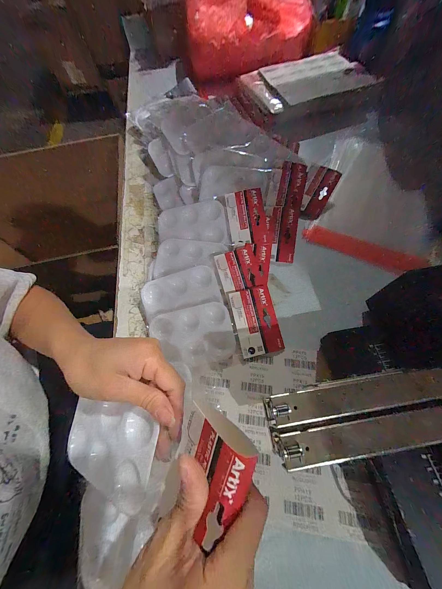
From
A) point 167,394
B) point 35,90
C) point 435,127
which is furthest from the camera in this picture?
point 35,90

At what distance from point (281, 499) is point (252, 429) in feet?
0.247

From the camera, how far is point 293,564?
224 mm

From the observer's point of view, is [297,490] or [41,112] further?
[41,112]

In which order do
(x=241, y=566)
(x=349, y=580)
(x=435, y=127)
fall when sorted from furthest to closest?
1. (x=435, y=127)
2. (x=349, y=580)
3. (x=241, y=566)

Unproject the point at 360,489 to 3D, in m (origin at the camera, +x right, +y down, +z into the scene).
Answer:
(0.158, 0.222, 0.239)

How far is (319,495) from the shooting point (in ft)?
0.800

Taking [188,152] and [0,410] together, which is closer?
[0,410]

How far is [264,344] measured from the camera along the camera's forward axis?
0.315 m

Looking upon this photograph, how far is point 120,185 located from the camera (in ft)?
1.659

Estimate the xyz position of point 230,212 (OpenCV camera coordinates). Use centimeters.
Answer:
(1.7, -14.4, 37.0)

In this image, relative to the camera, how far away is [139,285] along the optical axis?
38.1 cm

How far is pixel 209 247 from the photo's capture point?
0.366 m

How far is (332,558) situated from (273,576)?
0.066m

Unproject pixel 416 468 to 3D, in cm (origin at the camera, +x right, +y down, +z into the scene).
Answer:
(20.1, 17.9, 21.6)

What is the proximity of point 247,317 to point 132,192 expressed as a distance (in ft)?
1.325

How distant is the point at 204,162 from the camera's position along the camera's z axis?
0.417 meters

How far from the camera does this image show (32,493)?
8.98 inches

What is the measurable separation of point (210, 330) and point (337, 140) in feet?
1.753

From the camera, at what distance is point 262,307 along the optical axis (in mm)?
325

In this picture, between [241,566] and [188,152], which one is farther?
[188,152]

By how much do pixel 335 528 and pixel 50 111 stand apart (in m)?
0.919

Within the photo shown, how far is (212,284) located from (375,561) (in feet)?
1.184
